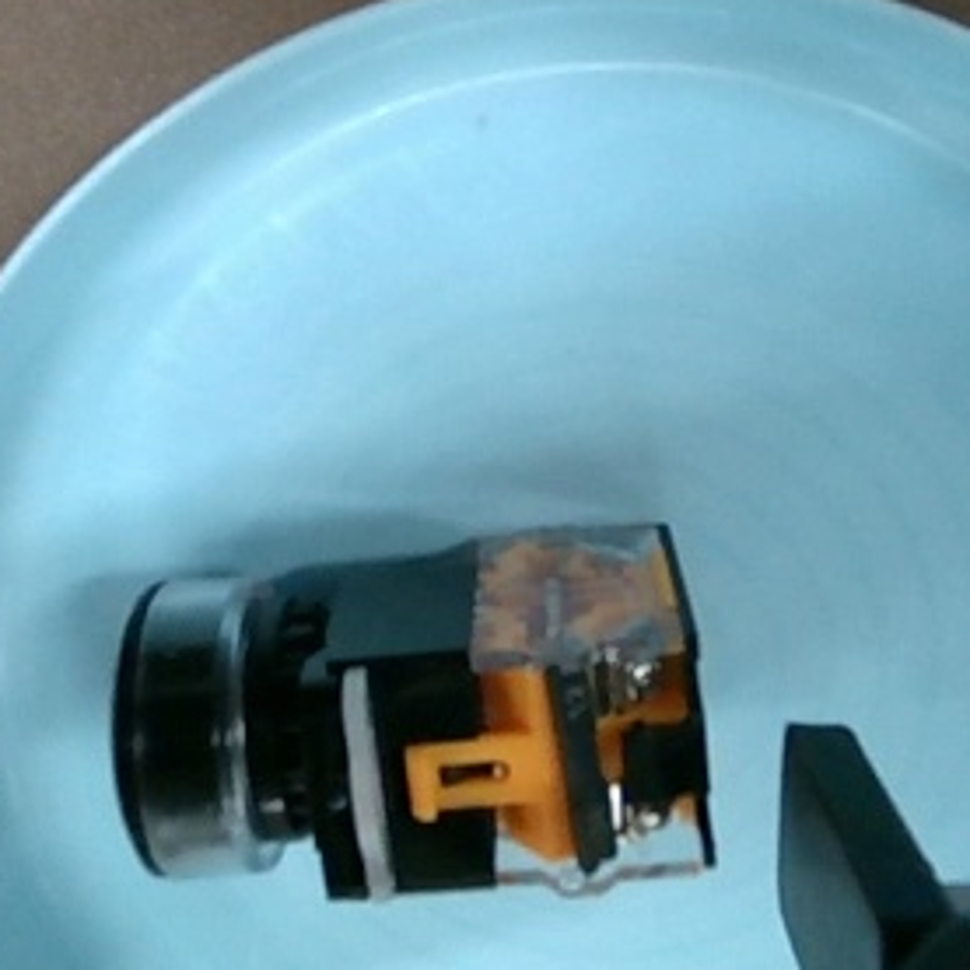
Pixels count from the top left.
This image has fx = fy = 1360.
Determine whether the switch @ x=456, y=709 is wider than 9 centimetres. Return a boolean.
False
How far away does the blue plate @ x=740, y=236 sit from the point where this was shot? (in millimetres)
165 millimetres
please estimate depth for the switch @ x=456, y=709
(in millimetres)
148 millimetres
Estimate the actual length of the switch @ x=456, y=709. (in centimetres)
6.5 centimetres
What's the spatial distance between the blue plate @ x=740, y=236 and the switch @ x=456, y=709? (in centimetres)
6.5 centimetres
